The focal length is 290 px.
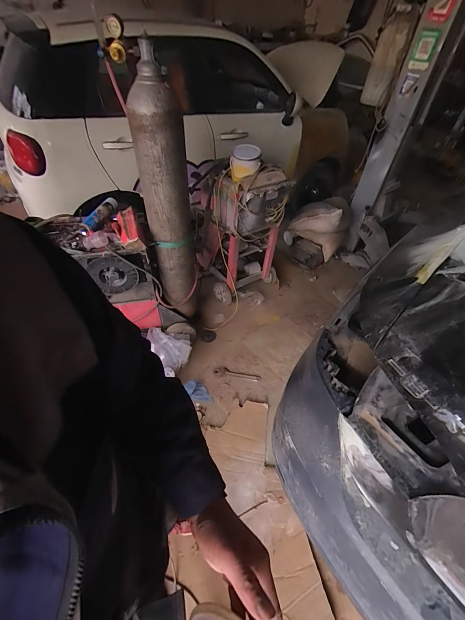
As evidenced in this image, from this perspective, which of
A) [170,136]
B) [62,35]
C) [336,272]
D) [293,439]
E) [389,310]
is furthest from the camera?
[336,272]

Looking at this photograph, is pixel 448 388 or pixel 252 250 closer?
pixel 448 388

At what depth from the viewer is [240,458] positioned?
4.658 ft

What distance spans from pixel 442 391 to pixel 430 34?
2.112 m

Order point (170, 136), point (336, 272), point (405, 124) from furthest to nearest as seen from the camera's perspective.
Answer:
point (336, 272) → point (405, 124) → point (170, 136)

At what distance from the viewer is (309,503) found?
2.478 ft

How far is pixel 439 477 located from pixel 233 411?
3.834ft

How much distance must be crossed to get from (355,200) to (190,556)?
2.520 meters

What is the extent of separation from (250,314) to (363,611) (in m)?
1.605

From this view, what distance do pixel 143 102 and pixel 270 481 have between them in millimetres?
1697

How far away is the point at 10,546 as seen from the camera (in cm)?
15.1

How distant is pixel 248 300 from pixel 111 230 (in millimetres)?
1101

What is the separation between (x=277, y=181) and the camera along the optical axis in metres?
1.590

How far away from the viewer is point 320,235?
2312 mm

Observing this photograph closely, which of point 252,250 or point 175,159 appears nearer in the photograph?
point 175,159

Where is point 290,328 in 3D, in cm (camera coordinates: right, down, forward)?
(42.3, 13.1, 207.1)

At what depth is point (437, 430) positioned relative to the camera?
1.510 feet

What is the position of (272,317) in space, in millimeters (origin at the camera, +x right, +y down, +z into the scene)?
(297, 59, 2117)

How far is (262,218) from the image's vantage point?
5.704 feet

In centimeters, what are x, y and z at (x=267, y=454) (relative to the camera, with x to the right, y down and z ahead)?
(17.9, 73.8, 145.3)

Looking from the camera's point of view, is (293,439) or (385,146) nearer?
(293,439)

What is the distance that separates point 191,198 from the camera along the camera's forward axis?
7.126 ft

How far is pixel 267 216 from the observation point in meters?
1.764
